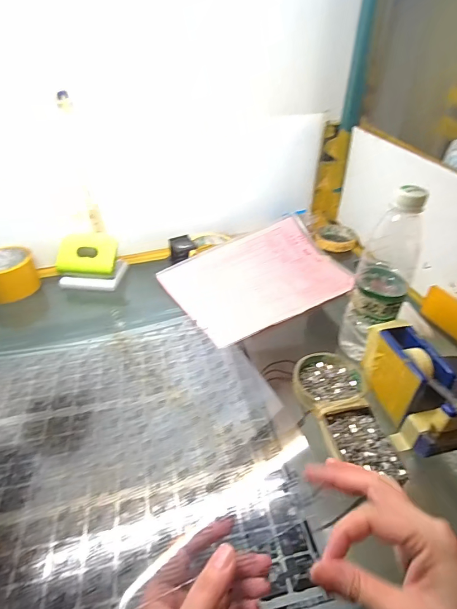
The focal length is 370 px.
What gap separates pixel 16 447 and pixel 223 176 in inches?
25.74

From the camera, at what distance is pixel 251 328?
1.785ft

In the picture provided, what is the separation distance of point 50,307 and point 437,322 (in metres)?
0.694

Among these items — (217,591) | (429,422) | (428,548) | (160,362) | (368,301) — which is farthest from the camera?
(160,362)

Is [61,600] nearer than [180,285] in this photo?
Yes

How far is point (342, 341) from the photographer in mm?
508

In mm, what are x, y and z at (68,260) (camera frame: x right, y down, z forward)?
(-270, -75, 621)

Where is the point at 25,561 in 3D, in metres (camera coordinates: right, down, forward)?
(-0.170, 0.215, 0.308)

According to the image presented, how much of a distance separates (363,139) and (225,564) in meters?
0.699

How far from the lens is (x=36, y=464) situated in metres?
0.379

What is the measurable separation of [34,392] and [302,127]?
2.237ft

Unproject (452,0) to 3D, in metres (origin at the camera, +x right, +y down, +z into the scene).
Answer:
(0.399, -0.541, 0.652)

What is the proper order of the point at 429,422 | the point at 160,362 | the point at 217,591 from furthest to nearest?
the point at 160,362 → the point at 429,422 → the point at 217,591

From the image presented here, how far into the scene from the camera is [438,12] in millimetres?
682

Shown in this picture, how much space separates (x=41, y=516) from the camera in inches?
13.25

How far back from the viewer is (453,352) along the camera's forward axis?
1.696ft

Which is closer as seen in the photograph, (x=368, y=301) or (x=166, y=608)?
(x=166, y=608)

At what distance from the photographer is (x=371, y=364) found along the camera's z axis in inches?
17.53

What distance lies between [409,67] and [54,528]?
38.30 inches

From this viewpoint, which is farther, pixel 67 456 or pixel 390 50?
pixel 390 50

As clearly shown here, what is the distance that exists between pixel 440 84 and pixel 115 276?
72.3 cm

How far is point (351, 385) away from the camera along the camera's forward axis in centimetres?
45.1

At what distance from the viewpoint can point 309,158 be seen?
780 millimetres
